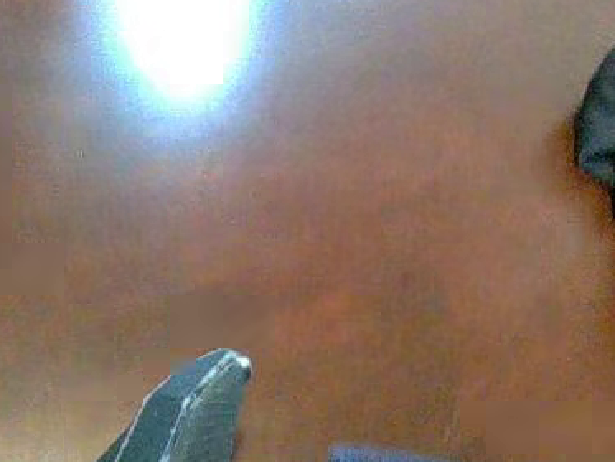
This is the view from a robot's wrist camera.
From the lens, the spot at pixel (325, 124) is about 0.201 m away.
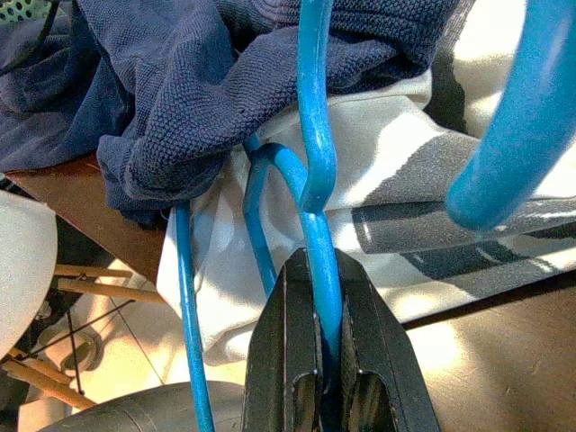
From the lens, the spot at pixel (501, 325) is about 0.135 m away.
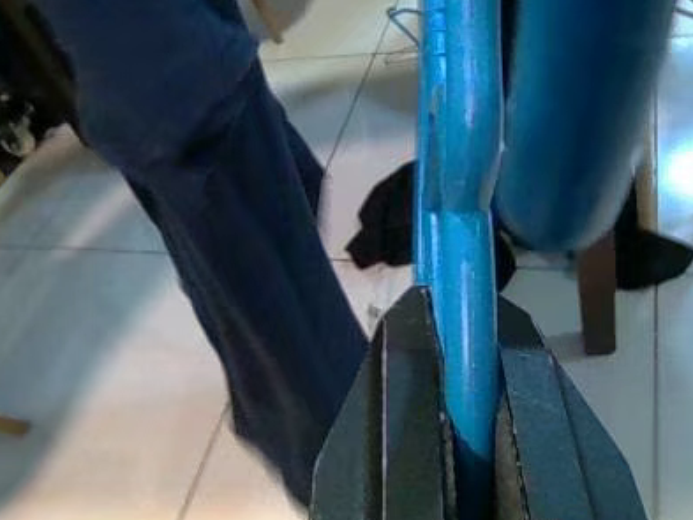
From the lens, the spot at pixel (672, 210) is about 1.041 m away.
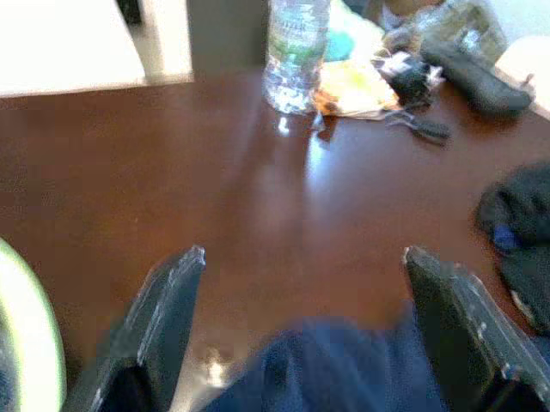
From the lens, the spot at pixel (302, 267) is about 0.297 m away.
